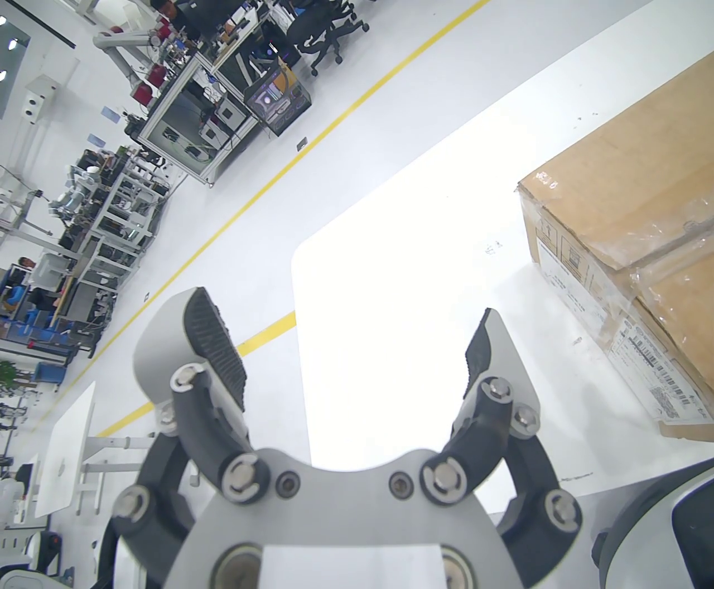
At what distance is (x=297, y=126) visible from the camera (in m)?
2.440

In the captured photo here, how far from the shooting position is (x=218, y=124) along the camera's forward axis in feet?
9.294

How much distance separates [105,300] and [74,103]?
3659mm

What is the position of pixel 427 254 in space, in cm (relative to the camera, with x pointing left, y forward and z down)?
(-13.8, 46.6, -7.6)

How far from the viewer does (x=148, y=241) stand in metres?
4.257

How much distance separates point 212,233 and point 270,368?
6.201 feet

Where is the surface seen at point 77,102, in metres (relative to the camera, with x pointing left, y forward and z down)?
(4.924, 4.300, -3.528)

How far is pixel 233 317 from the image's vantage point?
1.935 metres

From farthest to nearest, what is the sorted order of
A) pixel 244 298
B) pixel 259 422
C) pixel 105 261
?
1. pixel 105 261
2. pixel 244 298
3. pixel 259 422

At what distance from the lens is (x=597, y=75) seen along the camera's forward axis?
38.4 cm

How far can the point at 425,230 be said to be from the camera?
0.484 metres

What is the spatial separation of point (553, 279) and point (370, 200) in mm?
399

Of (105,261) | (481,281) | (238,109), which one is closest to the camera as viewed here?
(481,281)

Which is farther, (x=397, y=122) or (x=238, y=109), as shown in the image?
(x=238, y=109)

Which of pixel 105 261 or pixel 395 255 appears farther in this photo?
pixel 105 261

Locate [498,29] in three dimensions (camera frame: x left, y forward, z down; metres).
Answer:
(-0.871, 1.410, -1.557)

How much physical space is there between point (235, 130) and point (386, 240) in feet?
10.556

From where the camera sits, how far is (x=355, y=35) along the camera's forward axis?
8.163 feet

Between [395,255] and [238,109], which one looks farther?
[238,109]

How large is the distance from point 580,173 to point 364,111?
207.5 cm

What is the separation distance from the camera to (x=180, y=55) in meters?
2.567

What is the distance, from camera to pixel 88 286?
168.18 inches

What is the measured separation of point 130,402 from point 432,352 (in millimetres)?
3217
